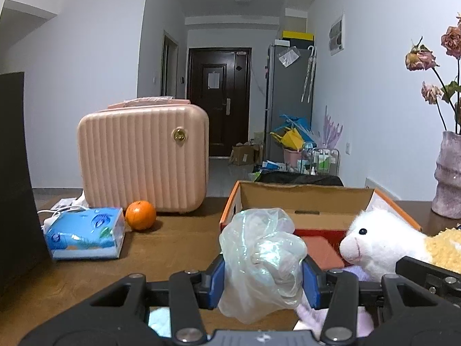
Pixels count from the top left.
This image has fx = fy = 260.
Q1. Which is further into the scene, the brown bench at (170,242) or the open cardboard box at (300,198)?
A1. The open cardboard box is farther.

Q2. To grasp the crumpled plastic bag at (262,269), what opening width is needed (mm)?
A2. About 38 mm, judging by the image.

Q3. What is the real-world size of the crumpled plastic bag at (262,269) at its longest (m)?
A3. Approximately 0.061 m.

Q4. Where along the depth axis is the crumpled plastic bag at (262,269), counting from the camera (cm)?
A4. 11.9 cm, roughly.

